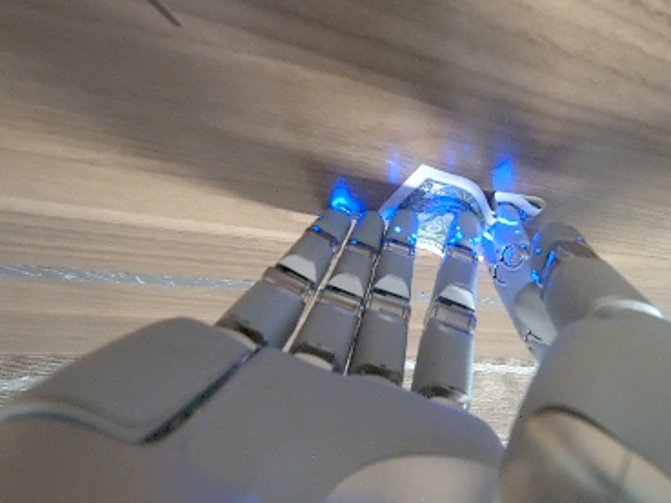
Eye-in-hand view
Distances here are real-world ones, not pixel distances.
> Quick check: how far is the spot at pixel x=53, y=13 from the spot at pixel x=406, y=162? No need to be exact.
About 105mm
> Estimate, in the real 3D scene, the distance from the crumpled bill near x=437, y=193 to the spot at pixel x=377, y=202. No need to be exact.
About 26mm
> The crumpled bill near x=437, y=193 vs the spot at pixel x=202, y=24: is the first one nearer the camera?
No
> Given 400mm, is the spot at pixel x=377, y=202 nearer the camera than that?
Yes
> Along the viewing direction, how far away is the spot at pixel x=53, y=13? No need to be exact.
About 116mm
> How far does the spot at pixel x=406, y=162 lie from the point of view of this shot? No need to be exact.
About 159mm
